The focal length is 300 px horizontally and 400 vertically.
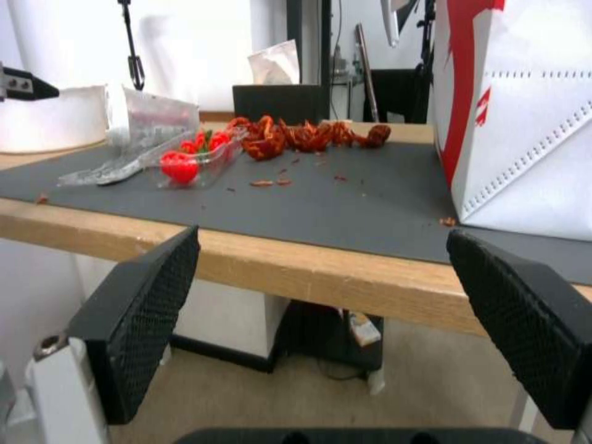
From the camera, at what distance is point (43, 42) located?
108.9cm

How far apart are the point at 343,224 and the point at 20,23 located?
4.695 ft

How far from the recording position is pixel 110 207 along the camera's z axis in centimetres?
33.8

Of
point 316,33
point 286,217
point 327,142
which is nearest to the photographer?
point 286,217

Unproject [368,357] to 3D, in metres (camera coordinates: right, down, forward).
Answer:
(0.284, 0.398, 1.171)

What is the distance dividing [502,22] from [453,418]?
108.6 cm

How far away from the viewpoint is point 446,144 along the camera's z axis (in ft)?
1.108

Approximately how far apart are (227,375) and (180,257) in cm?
121.3

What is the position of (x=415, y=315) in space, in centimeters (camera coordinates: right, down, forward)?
(8.7, 5.1, 21.7)

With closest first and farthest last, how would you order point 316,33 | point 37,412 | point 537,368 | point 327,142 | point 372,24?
point 37,412 < point 537,368 < point 327,142 < point 316,33 < point 372,24

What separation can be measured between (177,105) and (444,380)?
118.4cm

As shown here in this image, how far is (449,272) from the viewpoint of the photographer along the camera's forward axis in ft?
0.742

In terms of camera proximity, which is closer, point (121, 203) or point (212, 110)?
point (121, 203)

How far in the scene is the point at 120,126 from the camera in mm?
521

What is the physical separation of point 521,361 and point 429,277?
14.2 centimetres

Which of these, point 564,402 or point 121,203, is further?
point 121,203

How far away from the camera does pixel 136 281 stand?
0.083m

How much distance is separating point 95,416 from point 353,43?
3.004 metres

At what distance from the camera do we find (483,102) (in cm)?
25.4

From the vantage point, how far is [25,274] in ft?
3.715

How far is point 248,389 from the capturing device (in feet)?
3.768

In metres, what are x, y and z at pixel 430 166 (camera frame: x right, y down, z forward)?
(0.206, -0.065, 0.458)
